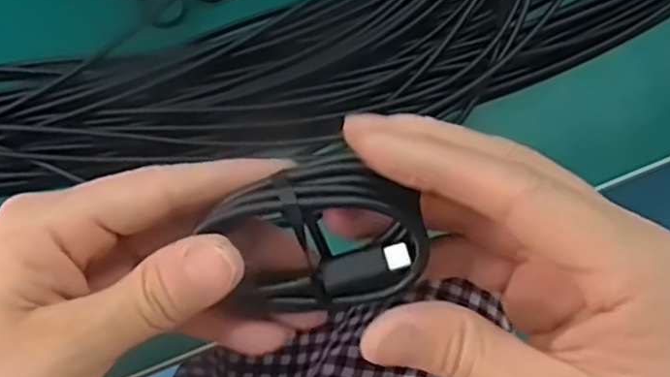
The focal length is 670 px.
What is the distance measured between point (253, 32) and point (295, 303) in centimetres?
18.8

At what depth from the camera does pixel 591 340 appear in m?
0.185

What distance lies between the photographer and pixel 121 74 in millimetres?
323

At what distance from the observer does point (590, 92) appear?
0.396 metres

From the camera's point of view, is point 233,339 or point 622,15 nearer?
point 233,339

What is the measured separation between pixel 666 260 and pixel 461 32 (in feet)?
0.675

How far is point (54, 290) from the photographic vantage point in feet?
0.628

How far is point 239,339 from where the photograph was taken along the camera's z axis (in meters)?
0.222

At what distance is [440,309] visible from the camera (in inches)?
7.80

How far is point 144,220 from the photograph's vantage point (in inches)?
8.08

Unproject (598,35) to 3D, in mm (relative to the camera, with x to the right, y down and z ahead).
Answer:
(142, -84, 372)

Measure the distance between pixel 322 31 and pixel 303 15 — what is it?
0.015 metres

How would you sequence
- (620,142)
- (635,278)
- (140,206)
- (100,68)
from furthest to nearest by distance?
(620,142)
(100,68)
(140,206)
(635,278)

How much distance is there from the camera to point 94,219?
197mm

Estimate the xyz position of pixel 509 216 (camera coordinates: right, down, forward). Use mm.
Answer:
(45, 7, 180)

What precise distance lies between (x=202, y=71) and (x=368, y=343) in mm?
193

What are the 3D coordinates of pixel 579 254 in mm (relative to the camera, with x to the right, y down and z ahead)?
(61, 16, 176)

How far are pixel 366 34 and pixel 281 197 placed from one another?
177mm

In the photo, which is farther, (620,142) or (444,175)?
(620,142)

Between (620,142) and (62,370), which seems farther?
(620,142)

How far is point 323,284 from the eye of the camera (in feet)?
0.673

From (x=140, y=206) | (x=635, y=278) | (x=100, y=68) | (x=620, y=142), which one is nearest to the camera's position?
(x=635, y=278)

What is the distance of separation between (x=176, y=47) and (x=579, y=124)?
22.4 cm
